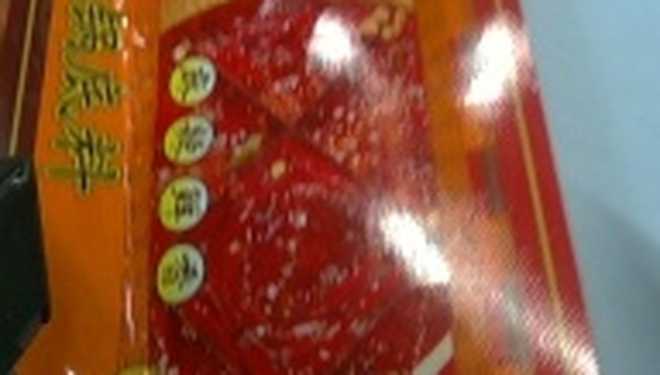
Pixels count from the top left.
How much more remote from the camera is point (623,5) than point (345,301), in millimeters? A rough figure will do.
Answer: 28 mm
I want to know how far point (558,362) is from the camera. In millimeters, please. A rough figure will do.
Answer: 99 mm
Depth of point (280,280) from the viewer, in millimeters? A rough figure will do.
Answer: 109 mm
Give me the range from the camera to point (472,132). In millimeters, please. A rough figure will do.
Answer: 113 mm
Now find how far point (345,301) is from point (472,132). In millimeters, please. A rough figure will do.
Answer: 32 mm
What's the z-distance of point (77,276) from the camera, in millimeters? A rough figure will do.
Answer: 114 mm
